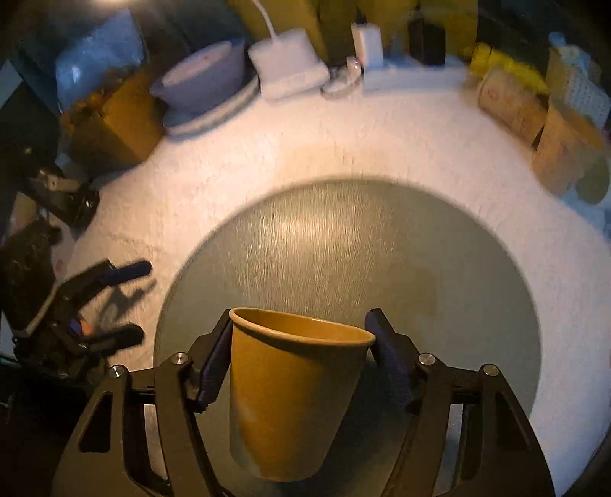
Input: How far does the camera sit from the brown paper cup near (294, 390) in mm? Roughly is fine. Leave out the unit.
Output: 70
Input: Does the camera see point (317, 107) at a greater distance than point (364, 291)? (Y/N)
Output: Y.
Input: Is point (208, 181) more in the foreground than point (366, 226)? (Y/N)
Output: N.
